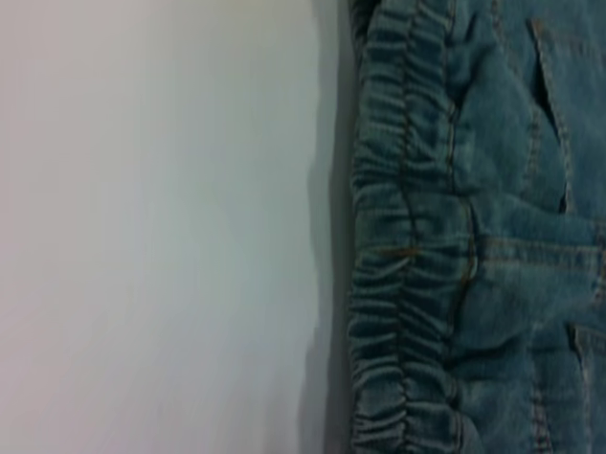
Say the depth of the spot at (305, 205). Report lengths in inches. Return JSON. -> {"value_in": 8.2}
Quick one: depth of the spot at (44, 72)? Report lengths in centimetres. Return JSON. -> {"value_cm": 16.0}
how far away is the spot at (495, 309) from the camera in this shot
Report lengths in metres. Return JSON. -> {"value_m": 0.229}
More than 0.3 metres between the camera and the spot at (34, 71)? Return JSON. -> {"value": false}
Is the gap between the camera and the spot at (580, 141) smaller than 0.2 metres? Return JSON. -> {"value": false}
